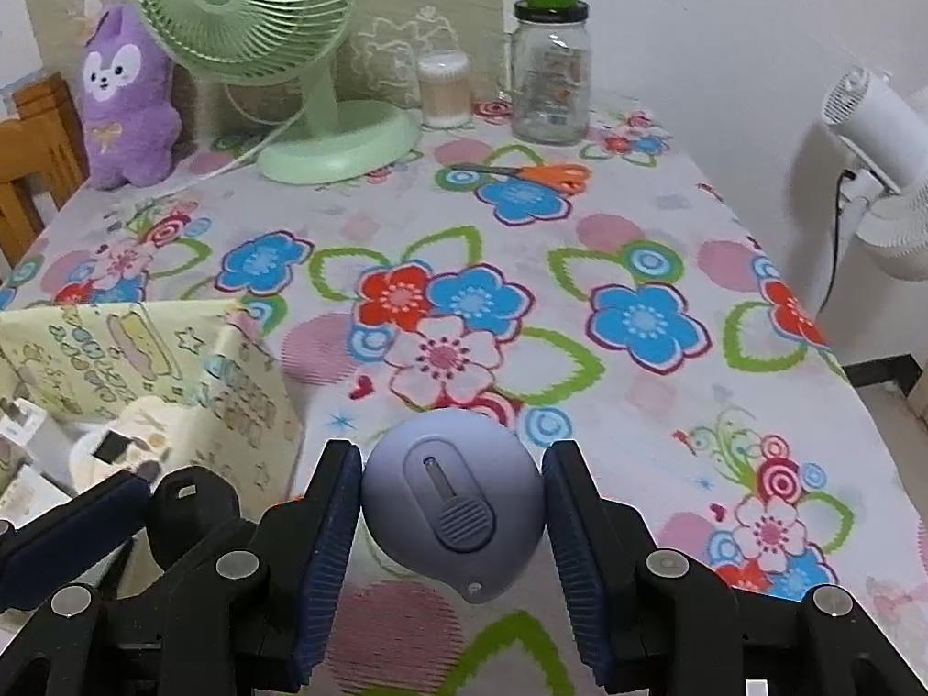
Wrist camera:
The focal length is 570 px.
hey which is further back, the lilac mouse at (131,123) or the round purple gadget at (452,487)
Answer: the lilac mouse
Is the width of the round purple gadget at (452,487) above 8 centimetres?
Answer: nope
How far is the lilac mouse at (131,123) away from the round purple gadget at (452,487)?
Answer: 592 millimetres
